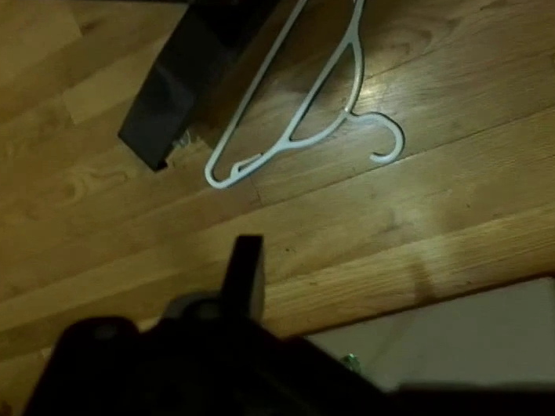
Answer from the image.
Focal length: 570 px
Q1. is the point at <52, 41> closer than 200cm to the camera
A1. Yes.

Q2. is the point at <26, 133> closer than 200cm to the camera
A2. Yes.

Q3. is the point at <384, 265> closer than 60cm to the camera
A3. No.

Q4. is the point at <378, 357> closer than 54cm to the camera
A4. No.

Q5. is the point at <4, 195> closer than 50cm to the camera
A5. No.

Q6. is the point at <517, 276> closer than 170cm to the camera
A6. Yes.

